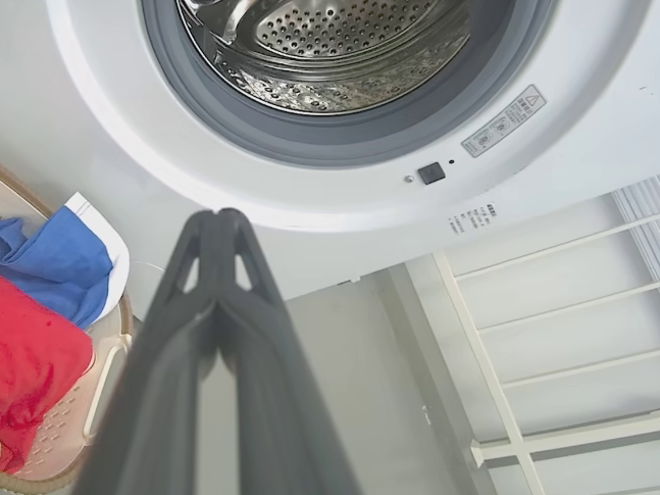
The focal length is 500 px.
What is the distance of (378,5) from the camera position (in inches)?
30.18

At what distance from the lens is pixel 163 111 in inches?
18.87

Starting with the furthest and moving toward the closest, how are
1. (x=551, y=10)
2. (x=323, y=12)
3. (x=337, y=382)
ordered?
(x=337, y=382) → (x=323, y=12) → (x=551, y=10)

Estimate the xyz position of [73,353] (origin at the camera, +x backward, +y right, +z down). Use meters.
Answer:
(-0.466, -0.249, 0.106)

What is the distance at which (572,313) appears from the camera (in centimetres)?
199.5

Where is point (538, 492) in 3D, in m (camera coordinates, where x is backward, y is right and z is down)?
(-2.077, 0.749, 0.895)

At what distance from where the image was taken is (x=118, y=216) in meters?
0.563

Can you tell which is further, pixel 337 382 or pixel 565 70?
pixel 337 382

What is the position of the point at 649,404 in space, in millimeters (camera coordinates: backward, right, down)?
(-1933, 1066, 525)

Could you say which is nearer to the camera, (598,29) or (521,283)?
(598,29)

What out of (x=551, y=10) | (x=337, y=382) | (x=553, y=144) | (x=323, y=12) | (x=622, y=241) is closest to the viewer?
(x=551, y=10)

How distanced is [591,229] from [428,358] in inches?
29.82

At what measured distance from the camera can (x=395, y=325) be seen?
1.925m

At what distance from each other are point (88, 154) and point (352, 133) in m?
0.284

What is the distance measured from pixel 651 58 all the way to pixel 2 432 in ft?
2.202

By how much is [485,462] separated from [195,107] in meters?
2.090

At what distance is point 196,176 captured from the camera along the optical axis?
540mm

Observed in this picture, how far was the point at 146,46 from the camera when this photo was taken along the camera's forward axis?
43.1cm

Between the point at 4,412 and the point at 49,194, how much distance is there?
236 millimetres

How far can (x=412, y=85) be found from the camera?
52.1 centimetres

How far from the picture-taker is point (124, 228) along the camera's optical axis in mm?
576

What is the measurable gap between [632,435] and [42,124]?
2.110m
